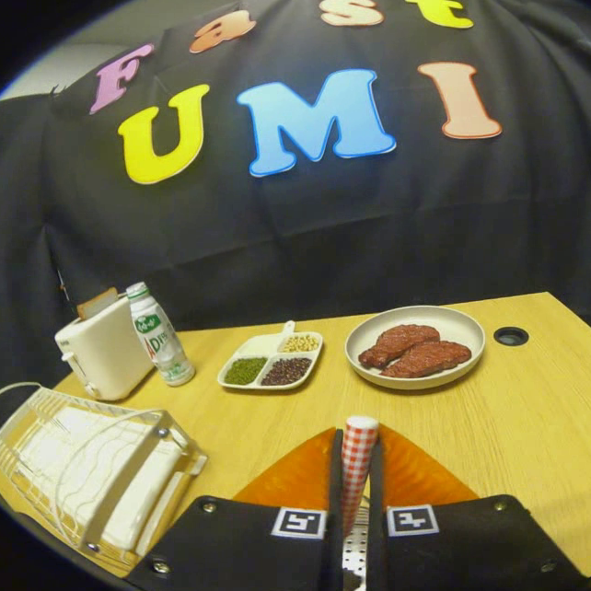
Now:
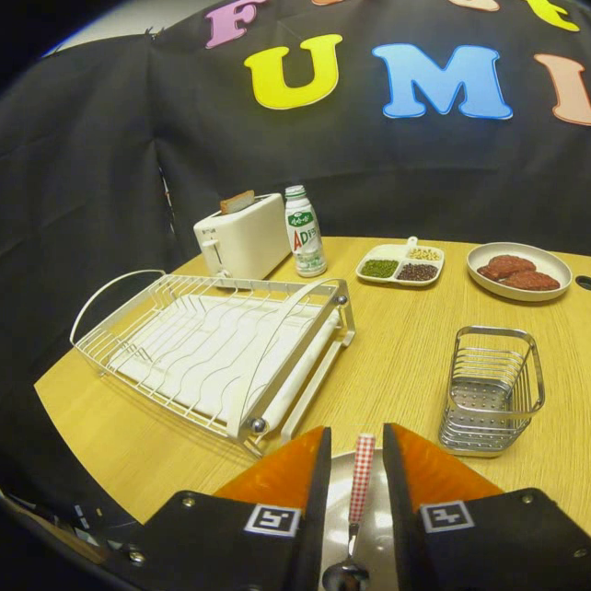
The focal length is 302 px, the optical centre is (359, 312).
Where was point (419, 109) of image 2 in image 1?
[288, 160]
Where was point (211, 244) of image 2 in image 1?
[70, 356]
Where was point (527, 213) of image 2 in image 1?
[430, 260]
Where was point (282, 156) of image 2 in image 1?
[156, 239]
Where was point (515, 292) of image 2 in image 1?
[406, 381]
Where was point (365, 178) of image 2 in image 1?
[239, 252]
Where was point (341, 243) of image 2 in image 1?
[218, 337]
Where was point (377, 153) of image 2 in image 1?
[248, 221]
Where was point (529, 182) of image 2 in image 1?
[427, 223]
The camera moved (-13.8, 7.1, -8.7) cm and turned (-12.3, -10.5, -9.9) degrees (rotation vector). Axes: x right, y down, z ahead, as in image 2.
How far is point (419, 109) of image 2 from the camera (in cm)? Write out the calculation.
In image 1: (288, 160)
Lens distortion: too large to triangulate
Depth by eye ≈ 59.8 cm
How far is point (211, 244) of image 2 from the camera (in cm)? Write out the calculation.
In image 1: (70, 356)
Lens distortion: too large to triangulate
Depth by eye ≈ 48.3 cm
